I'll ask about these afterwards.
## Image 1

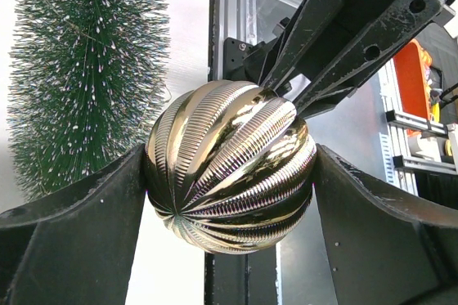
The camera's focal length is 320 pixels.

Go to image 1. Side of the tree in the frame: left.
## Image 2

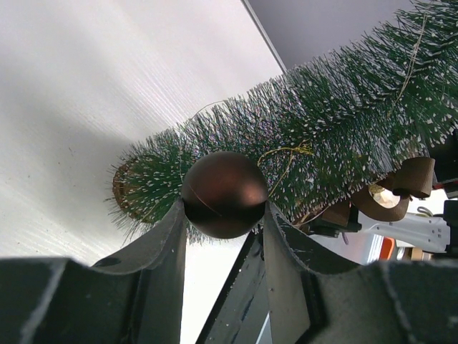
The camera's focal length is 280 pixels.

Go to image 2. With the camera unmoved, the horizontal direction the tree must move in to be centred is left.
